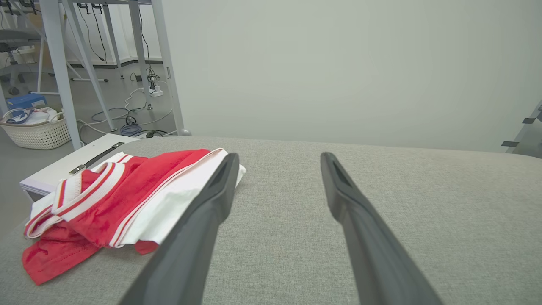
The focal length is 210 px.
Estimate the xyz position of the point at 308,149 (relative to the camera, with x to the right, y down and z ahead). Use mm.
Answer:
(80, 8, 432)

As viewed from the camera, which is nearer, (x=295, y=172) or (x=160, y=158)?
(x=160, y=158)

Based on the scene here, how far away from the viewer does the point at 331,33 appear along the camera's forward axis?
54.5 cm

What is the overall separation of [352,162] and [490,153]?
38.2 centimetres

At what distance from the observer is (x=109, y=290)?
195mm

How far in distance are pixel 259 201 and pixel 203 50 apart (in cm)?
49.5

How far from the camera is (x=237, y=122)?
70.8cm

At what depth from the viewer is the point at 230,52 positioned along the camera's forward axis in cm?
58.8

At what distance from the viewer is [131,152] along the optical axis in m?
0.422

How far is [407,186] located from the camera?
13.18 inches

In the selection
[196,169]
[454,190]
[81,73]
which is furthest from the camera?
[81,73]

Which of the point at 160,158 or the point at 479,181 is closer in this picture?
the point at 160,158

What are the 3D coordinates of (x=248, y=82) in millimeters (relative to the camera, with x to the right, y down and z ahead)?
(-66, -194, 630)

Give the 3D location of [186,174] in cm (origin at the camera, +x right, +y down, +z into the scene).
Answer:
(-10.4, 3.6, 25.6)

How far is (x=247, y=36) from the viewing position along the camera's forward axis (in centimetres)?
56.3

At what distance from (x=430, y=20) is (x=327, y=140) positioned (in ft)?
1.401

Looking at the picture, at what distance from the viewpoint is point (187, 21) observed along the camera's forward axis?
0.552 m

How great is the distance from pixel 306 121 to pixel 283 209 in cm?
44.9

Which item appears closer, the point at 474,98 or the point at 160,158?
the point at 160,158

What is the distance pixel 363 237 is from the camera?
6.3cm

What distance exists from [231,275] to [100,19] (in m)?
2.866

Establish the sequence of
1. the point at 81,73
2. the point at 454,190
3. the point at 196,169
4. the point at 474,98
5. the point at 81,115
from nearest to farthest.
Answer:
the point at 196,169
the point at 454,190
the point at 474,98
the point at 81,115
the point at 81,73

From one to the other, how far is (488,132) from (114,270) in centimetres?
102.7
